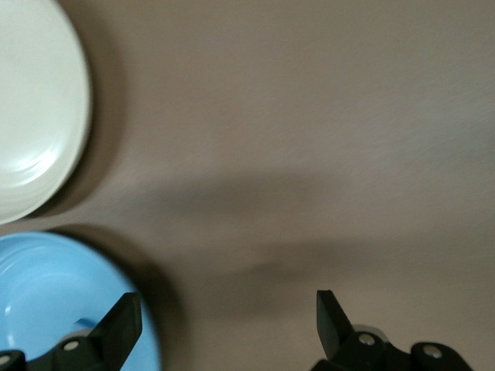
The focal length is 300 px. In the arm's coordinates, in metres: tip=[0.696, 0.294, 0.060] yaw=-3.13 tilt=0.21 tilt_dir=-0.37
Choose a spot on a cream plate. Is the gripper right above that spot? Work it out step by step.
Cream plate: at (45, 92)
Going straight down, the gripper lands at: (249, 263)
Offset right in the picture ≈ -0.166 m
Offset up in the picture ≈ 0.135 m
Picture right, in the arm's axes = (cos(yaw), sin(yaw)) = (cos(-3.13), sin(-3.13)) = (-1.000, -0.012)
Picture up, in the arm's axes = (-sin(yaw), cos(yaw)) = (0.012, -1.000)
Move = offset right * picture right + offset up * picture up = -0.166 * (-1.000, -0.012) + 0.135 * (0.012, -1.000) = (0.168, -0.133) m
Target = tip + move = (0.696, 0.294) + (0.168, -0.133) = (0.864, 0.161) m
Distance to move = sqrt(0.168^2 + (-0.133)^2) = 0.214 m
Lined up (within 0.02 m)? 0.214 >= 0.02, so no
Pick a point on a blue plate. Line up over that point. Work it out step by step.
Blue plate: at (59, 286)
Going straight down, the gripper lands at: (249, 263)
Offset right in the picture ≈ -0.159 m
Offset up in the picture ≈ -0.024 m
Picture right, in the arm's axes = (cos(yaw), sin(yaw)) = (cos(-3.13), sin(-3.13)) = (-1.000, -0.012)
Picture up, in the arm's axes = (-sin(yaw), cos(yaw)) = (0.012, -1.000)
Move = offset right * picture right + offset up * picture up = -0.159 * (-1.000, -0.012) + (-0.024) * (0.012, -1.000) = (0.159, 0.026) m
Target = tip + move = (0.696, 0.294) + (0.159, 0.026) = (0.855, 0.320) m
Distance to move = sqrt(0.159^2 + 0.026^2) = 0.161 m
Already lined up (within 0.02 m)? 0.161 >= 0.02, so no
